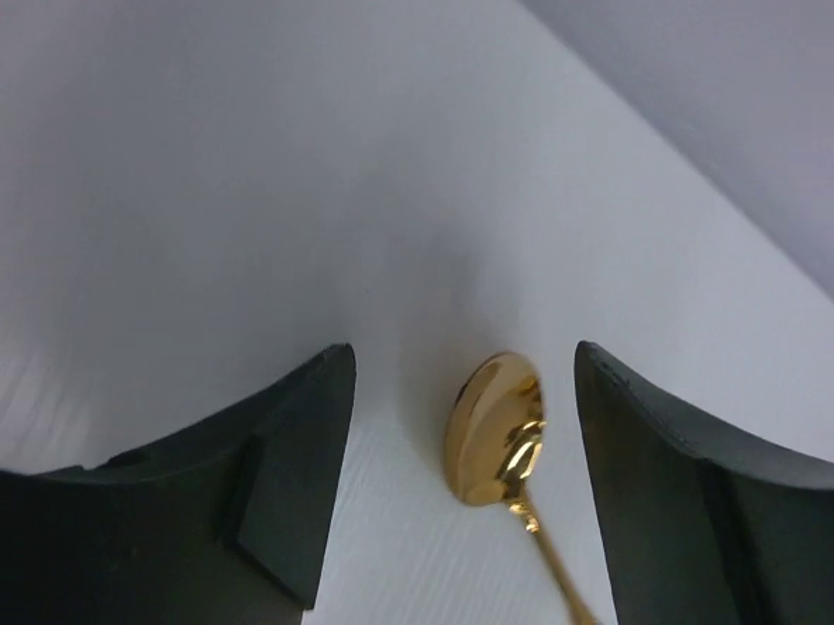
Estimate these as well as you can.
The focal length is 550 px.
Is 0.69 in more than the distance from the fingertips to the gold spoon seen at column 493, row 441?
No.
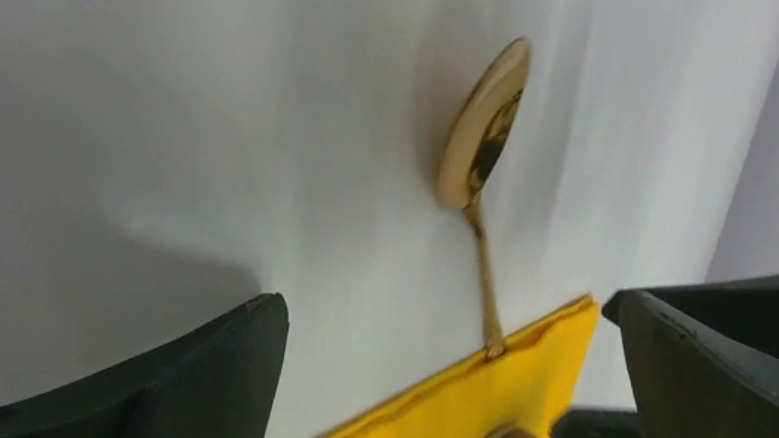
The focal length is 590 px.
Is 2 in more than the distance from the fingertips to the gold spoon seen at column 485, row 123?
No.
